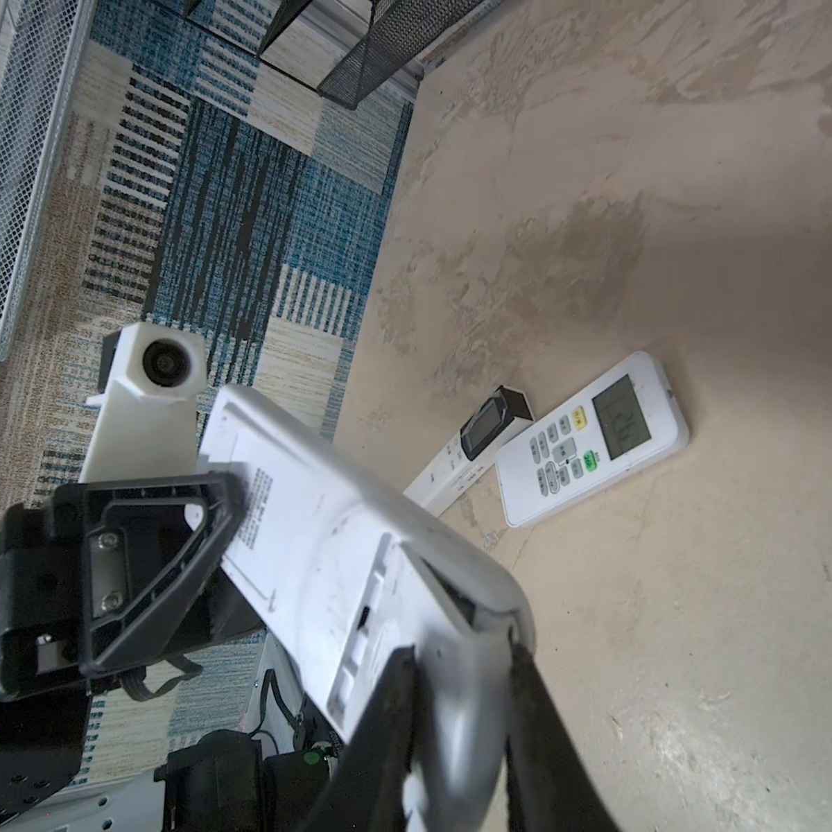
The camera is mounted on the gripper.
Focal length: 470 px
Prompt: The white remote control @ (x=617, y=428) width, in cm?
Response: 5.5 cm

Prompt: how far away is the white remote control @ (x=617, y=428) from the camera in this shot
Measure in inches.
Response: 10.2 in

